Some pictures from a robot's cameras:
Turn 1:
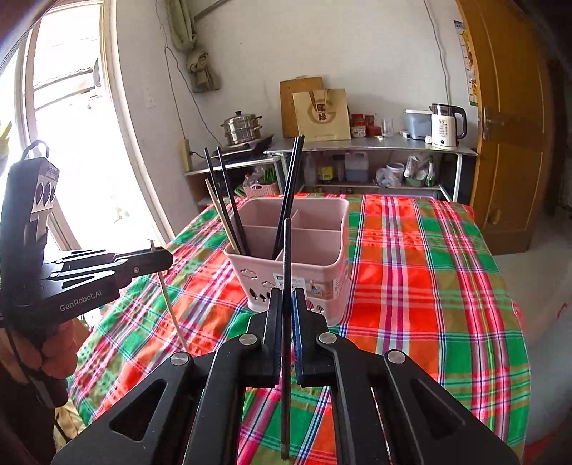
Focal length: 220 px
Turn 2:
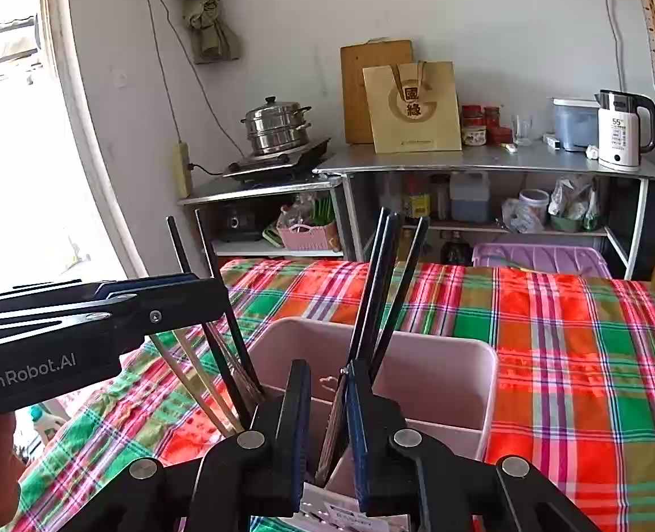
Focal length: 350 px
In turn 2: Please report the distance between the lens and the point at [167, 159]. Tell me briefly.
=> About 51.4 inches from the camera.
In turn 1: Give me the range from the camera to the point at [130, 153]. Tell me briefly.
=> Maybe 41.7 inches.
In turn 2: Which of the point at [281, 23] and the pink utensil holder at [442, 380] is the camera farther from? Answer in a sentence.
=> The point at [281, 23] is farther.
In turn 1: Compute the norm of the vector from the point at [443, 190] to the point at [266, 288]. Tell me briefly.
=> Roughly 55.4 inches.
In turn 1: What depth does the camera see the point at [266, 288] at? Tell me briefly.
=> Estimated at 11.2 inches.
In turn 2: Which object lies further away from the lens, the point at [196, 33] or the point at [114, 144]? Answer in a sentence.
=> The farther one is the point at [196, 33].
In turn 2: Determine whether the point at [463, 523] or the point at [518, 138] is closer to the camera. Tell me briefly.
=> Should be the point at [463, 523].
